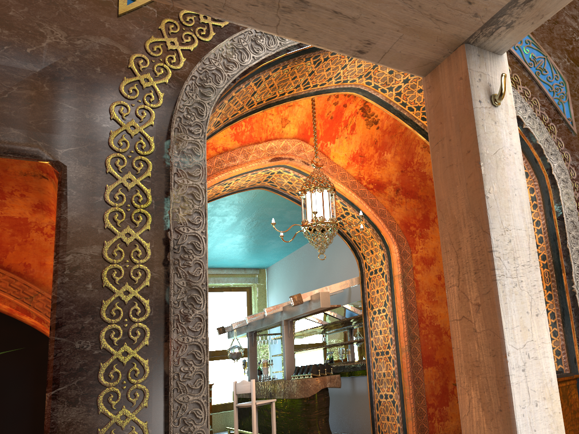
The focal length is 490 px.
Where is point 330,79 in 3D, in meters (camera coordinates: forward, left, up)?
(5.11, -0.41, 1.39)

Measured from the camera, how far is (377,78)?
5.30 metres

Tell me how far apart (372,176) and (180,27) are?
472cm

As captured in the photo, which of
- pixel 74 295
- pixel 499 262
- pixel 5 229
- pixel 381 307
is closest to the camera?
pixel 499 262

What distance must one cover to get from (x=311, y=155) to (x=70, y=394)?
519 cm

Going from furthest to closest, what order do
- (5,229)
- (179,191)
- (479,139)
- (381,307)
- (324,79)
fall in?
(381,307) > (5,229) > (324,79) > (179,191) > (479,139)

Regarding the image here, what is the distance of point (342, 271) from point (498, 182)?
9.11m

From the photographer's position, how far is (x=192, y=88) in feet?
11.6

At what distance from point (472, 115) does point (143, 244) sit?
2232mm

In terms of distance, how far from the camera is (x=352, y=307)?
32.4 feet

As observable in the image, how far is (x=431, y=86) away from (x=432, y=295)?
254 inches

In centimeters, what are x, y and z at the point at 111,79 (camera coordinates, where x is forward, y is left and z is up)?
(346, 107, 84)

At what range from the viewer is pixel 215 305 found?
14497mm

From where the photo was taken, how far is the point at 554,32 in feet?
18.6

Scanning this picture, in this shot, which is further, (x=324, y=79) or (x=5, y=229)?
(x=5, y=229)

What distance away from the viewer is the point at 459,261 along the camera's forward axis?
61.8 inches

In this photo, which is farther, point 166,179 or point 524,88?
point 524,88

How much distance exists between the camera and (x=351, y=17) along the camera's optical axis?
156 centimetres

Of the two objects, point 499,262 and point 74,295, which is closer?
point 499,262

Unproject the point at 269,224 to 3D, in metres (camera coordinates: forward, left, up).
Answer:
(10.68, 0.38, -0.16)

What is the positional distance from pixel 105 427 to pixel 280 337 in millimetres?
10002

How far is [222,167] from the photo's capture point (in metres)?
7.04

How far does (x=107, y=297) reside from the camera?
3058 mm
